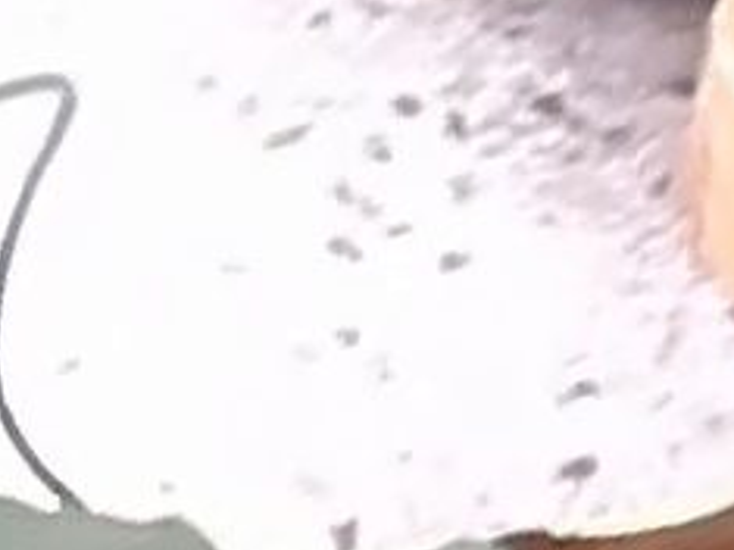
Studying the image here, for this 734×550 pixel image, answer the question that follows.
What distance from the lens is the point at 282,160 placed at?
69.99 inches

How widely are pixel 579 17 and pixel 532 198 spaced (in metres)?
0.227

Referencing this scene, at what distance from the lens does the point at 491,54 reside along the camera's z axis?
6.183 feet

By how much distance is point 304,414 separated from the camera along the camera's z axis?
162.4 cm

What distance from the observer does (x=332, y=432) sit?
5.009 feet

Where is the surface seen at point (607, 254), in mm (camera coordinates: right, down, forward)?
(174, -15, 1699)

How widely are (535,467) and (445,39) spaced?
1.594 ft

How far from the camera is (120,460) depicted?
154.4cm

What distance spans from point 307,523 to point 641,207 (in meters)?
0.375

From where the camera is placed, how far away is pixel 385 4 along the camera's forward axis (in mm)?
1937

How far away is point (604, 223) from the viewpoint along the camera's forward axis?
1.732 metres

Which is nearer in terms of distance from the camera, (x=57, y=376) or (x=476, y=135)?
(x=57, y=376)

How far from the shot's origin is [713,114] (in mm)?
1639

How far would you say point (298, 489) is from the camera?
5.151 feet

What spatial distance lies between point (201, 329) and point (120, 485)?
151 mm

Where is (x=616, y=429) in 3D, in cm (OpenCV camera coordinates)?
(16.8, 10.4, 157.9)

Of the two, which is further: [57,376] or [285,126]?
[285,126]

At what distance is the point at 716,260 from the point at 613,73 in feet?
0.847

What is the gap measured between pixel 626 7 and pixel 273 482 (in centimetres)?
57.7

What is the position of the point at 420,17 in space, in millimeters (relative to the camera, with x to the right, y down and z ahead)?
(44, -212, 1927)
